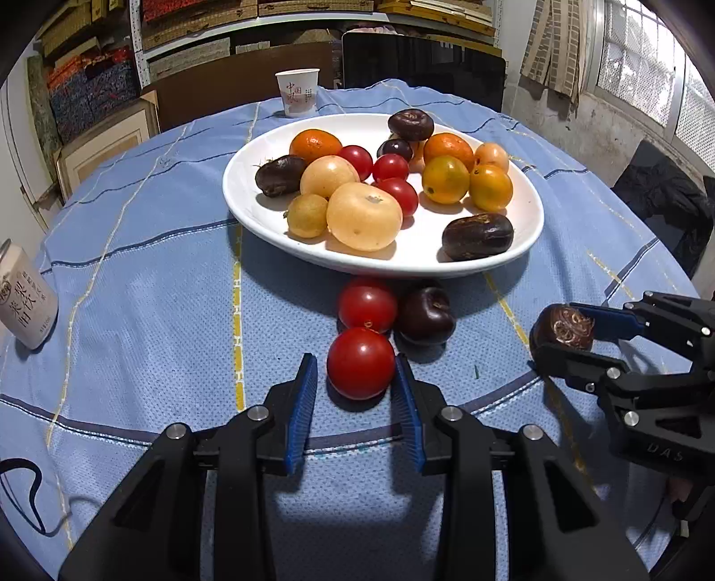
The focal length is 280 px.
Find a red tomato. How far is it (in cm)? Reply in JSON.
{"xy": [361, 358], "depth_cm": 10.4}
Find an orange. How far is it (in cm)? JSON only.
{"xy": [311, 144], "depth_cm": 19.1}
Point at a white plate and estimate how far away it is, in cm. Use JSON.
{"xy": [413, 255], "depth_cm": 16.3}
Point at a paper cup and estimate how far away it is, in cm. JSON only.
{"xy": [296, 85], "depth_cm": 33.2}
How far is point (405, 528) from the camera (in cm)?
8.1
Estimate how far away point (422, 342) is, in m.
0.12
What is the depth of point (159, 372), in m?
0.12
